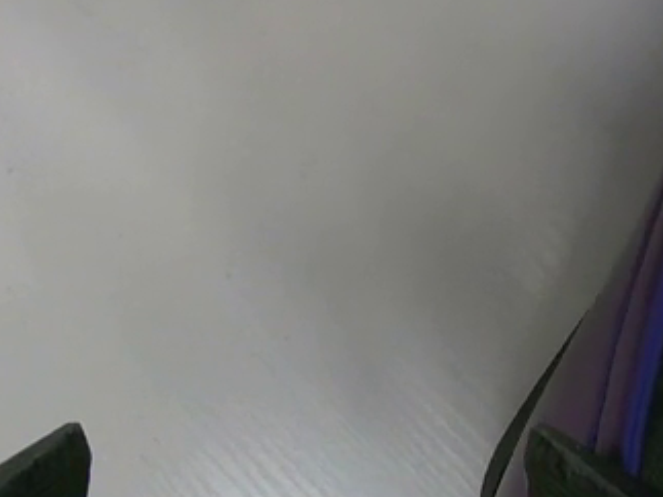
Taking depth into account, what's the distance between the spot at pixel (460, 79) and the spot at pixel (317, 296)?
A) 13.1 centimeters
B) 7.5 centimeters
B)
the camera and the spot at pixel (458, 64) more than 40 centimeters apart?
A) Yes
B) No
B)
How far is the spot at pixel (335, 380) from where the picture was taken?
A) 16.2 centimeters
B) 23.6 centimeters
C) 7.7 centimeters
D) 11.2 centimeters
B)
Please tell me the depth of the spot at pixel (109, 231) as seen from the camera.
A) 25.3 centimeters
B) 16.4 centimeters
A)
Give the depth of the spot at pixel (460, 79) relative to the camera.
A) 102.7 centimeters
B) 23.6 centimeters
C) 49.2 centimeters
B)
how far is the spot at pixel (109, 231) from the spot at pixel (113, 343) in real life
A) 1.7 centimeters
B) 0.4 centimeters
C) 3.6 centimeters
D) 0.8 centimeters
C)
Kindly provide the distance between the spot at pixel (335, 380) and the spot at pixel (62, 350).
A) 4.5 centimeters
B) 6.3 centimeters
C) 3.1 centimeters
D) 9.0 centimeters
D)
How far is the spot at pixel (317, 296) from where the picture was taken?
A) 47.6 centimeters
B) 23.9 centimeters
B)
